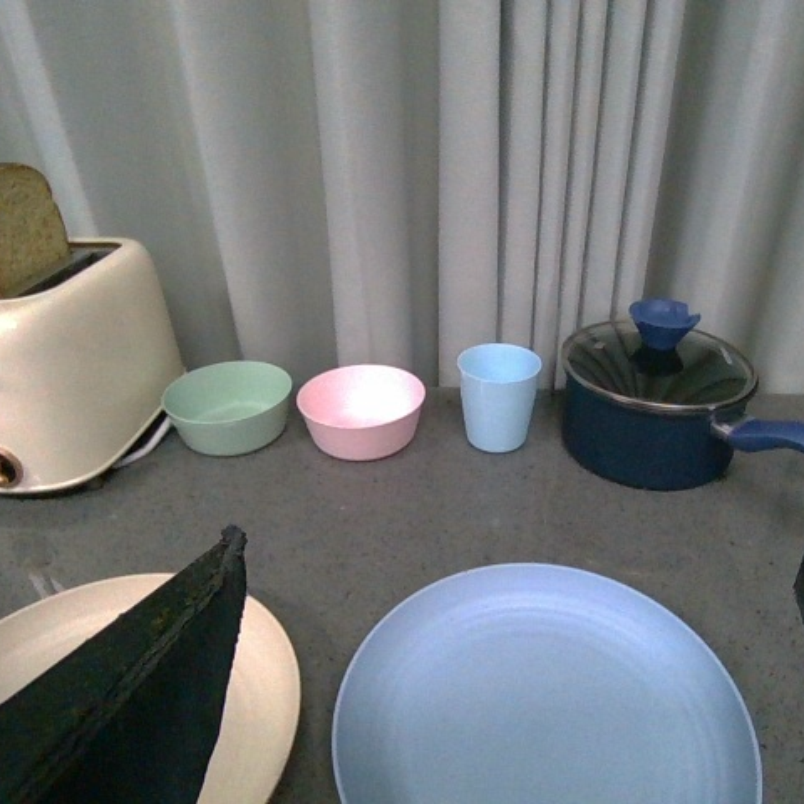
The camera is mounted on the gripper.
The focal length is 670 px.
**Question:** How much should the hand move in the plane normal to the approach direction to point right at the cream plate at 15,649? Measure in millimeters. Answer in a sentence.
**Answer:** In the gripper's frame, pointing the fingers straight at the cream plate at 15,649 calls for a shift of 276 millimeters to the left and 253 millimeters down.

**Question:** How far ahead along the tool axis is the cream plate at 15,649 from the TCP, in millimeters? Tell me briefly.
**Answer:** About 195 millimeters, forward only.

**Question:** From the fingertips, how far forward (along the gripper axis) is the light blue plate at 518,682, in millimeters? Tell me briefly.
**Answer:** Approximately 187 millimeters.

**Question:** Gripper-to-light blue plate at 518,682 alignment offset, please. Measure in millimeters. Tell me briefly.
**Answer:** 25 millimeters to the right and 271 millimeters down, roughly.

